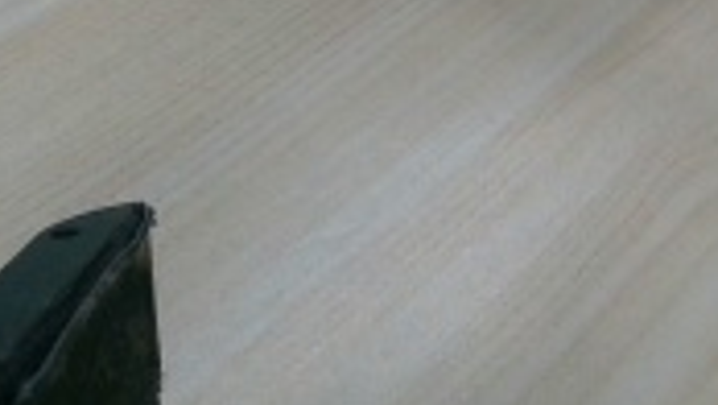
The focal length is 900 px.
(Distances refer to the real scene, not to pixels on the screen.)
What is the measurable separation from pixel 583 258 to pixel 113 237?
0.088 metres

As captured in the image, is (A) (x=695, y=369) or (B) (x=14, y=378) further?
(A) (x=695, y=369)

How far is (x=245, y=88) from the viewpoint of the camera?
0.168 meters

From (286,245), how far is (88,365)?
72mm

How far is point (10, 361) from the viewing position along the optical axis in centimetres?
6.8

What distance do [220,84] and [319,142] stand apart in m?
0.023

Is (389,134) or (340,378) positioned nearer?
(340,378)

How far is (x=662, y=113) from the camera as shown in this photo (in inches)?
6.66

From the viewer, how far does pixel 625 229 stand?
0.506ft

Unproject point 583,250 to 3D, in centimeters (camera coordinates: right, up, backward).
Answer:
(3.9, -0.8, -15.2)

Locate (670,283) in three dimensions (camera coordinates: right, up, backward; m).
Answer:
(0.052, -0.014, -0.149)

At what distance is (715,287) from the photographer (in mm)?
149

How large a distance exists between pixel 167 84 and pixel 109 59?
0.013m

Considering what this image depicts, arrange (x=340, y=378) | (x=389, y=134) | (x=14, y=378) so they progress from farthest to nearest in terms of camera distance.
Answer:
(x=389, y=134), (x=340, y=378), (x=14, y=378)

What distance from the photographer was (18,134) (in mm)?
160

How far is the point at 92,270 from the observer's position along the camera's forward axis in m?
0.083

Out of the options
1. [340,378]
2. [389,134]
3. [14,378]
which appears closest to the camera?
[14,378]

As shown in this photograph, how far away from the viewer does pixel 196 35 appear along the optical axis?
0.175 meters

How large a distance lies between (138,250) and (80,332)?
15 millimetres

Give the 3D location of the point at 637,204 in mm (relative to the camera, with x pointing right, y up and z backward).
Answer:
(50, 0, -157)

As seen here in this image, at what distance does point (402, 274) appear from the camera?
14.8cm

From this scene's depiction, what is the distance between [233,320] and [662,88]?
0.309 feet
